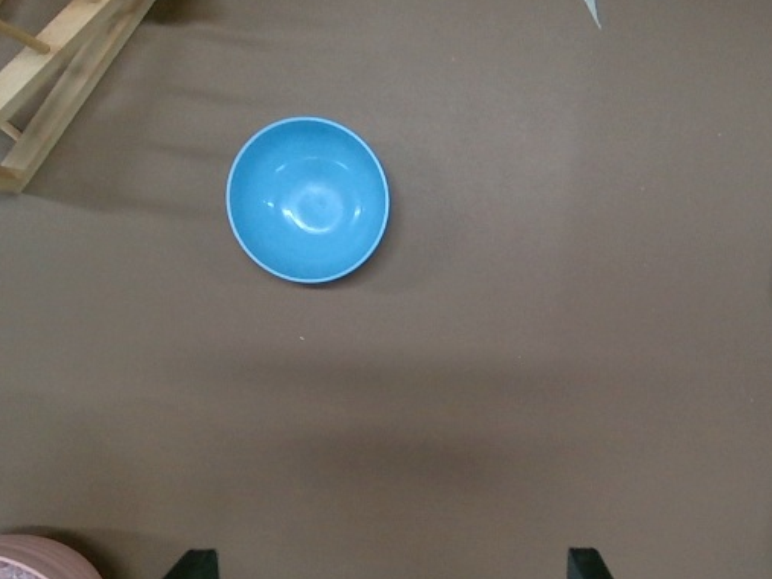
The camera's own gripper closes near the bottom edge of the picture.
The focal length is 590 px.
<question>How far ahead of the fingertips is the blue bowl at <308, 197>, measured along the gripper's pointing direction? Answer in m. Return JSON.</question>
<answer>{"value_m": 0.38}</answer>
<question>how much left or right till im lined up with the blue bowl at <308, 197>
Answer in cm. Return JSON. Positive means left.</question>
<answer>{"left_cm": 10}</answer>
